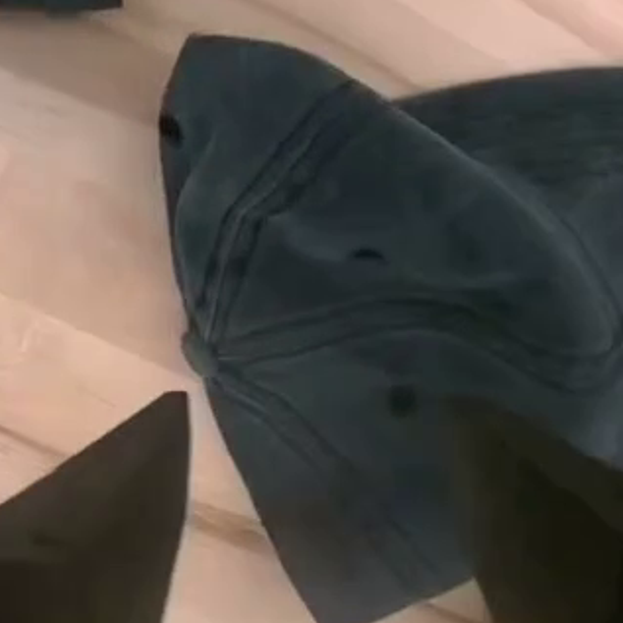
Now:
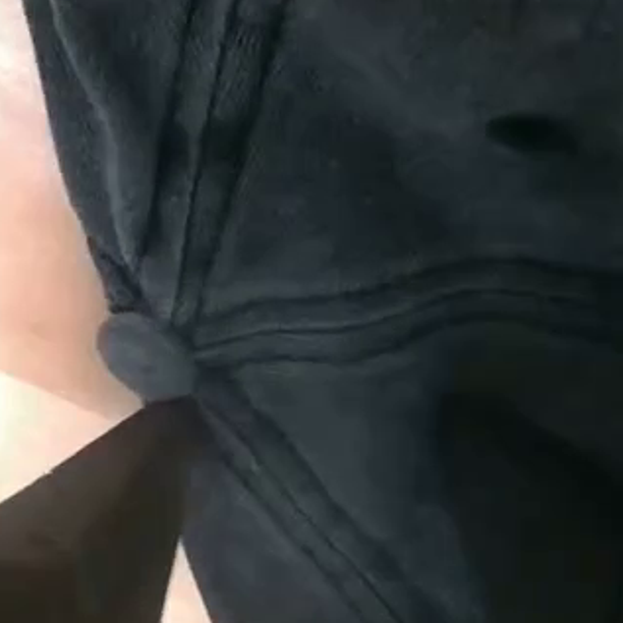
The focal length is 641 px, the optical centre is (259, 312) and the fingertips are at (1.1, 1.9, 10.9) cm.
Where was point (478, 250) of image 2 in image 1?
[357, 300]
